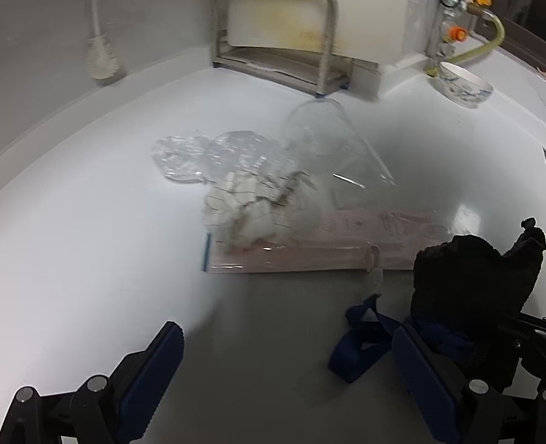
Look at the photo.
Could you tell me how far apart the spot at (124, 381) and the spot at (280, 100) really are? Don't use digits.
thirty-six centimetres
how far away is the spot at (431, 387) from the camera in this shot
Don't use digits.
seven centimetres
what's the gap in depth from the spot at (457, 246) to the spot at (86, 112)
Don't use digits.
sixteen centimetres
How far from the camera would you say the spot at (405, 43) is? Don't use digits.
forty centimetres
